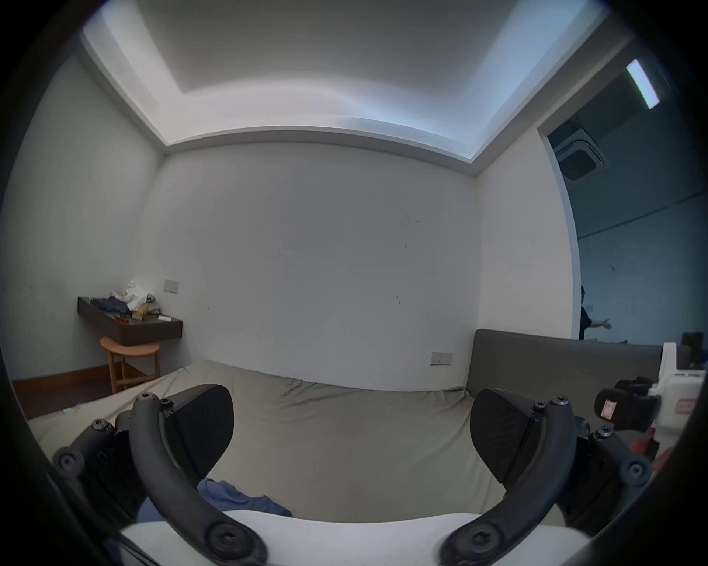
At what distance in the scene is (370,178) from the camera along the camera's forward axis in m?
1.510

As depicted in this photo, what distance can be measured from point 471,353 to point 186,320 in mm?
2228

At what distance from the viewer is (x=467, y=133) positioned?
1465mm

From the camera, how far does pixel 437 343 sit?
4.599 feet

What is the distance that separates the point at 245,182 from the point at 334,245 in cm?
92.8

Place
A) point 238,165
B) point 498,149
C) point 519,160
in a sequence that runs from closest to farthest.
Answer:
point 519,160 → point 498,149 → point 238,165

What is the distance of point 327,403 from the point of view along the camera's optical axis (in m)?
1.041

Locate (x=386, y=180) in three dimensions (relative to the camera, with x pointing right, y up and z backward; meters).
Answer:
(0.255, 0.816, -1.516)

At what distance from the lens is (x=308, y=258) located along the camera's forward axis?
1.408 m

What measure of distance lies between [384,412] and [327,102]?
2359 millimetres

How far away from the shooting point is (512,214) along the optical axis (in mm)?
1132

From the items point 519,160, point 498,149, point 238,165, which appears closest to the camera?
point 519,160

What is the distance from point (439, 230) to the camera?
1.497 metres

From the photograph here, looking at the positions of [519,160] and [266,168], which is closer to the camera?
[519,160]

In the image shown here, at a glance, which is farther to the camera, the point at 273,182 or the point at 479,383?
the point at 273,182

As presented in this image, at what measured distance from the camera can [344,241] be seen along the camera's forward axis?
1.439 meters

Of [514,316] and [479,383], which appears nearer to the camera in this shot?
[514,316]

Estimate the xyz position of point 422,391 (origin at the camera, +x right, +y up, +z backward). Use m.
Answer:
(0.491, -0.775, -1.337)

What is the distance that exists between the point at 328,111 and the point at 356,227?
3.898ft

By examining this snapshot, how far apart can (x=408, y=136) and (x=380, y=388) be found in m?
2.033

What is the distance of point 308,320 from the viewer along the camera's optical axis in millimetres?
1363

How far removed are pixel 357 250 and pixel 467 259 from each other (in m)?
0.862

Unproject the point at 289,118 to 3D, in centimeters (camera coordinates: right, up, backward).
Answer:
(-57.1, 146.3, -142.4)
